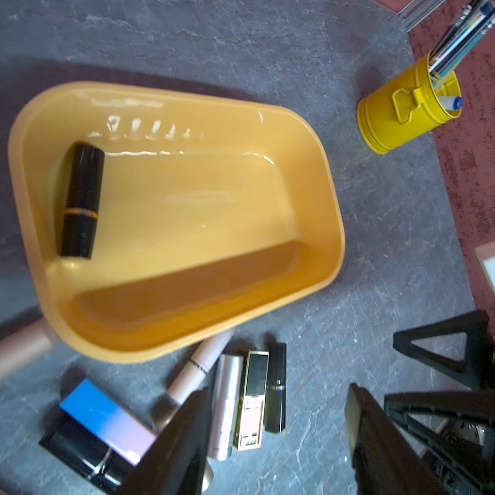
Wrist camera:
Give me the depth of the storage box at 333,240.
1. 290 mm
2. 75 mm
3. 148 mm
1
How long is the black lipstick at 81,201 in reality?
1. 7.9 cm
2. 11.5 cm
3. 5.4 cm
1
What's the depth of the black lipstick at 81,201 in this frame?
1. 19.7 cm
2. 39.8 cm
1
